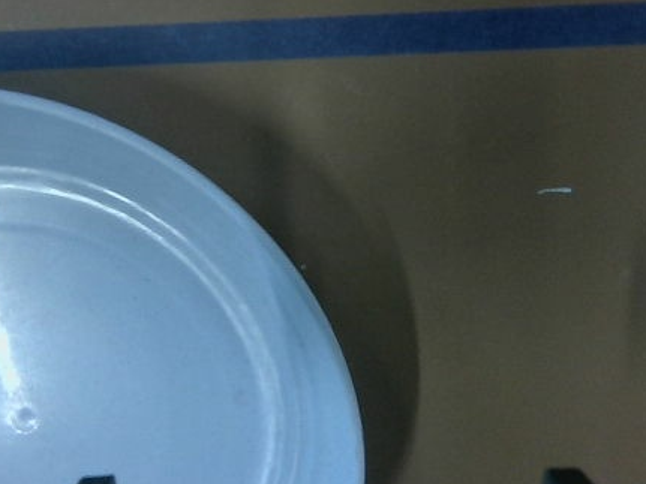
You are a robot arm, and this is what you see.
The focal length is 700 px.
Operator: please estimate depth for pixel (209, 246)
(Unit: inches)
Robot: Depth: 7.3 inches.
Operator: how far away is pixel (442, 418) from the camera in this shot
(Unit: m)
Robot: Roughly 0.206 meters.
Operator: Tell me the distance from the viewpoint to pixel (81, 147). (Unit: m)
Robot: Pixel (81, 147) sits about 0.174 meters away.
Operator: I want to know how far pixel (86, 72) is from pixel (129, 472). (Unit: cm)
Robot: 11.9 centimeters
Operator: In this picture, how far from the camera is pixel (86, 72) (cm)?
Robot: Roughly 17.8 centimeters.
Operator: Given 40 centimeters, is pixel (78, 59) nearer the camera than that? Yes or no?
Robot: Yes.
